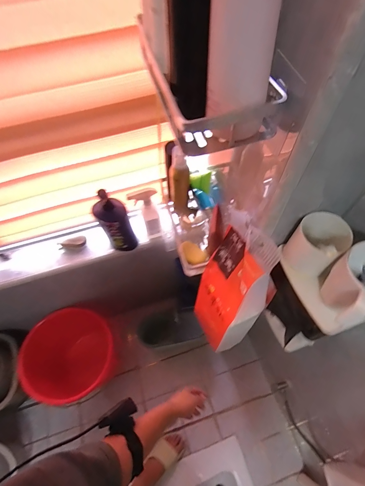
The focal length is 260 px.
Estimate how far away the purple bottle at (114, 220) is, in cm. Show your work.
Edges: (97, 191), (133, 249)
Physical span ≈ 21.5 cm
Span in pixels = √((133 − 97)² + (249 − 191)²) = 68 px
Distance = focal length × physical span ÷ span in pixels = 260 × 21.5 ÷ 68 = 82.2 cm
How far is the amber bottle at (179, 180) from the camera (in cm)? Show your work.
Edges: (179, 146), (179, 215)
Physical span ≈ 17.4 cm
Span in pixels = 215 − 146 = 69 px
Distance = focal length × physical span ÷ span in pixels = 260 × 17.4 ÷ 69 = 65.6 cm
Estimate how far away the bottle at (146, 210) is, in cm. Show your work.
Edges: (140, 189), (155, 237)
Physical span ≈ 15.7 cm
Span in pixels = √((155 − 140)² + (237 − 189)²) = 50 px
Distance = focal length × physical span ÷ span in pixels = 260 × 15.7 ÷ 50 = 81.6 cm
